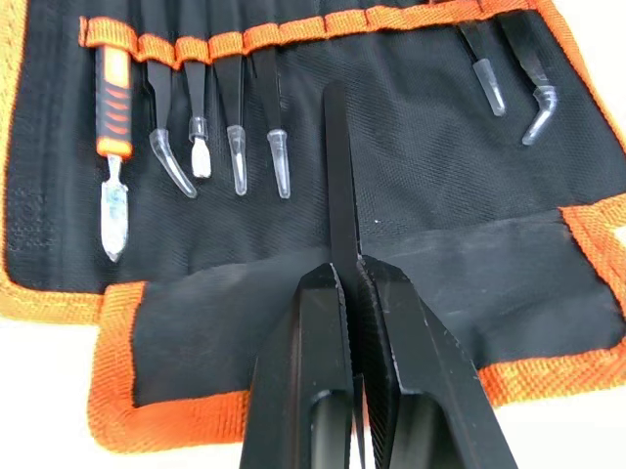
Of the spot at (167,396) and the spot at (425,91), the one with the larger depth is the spot at (425,91).
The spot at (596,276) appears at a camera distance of 4.4 inches.
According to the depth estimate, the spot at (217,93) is 5.5 inches from the camera.
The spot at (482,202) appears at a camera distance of 4.8 inches.
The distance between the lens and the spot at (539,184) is 4.8 inches.
